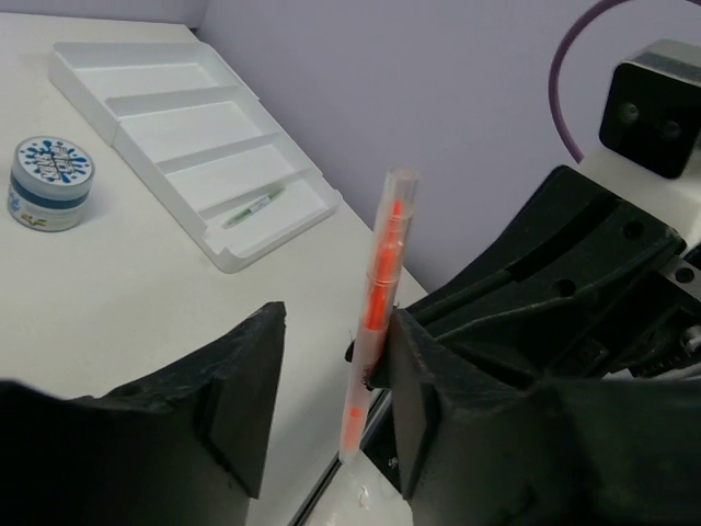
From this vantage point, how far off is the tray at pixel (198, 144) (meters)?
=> 0.625
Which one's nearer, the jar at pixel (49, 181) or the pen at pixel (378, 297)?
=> pen
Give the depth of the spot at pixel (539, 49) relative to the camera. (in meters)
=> 0.583
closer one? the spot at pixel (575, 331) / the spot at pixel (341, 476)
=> spot at pixel (575, 331)
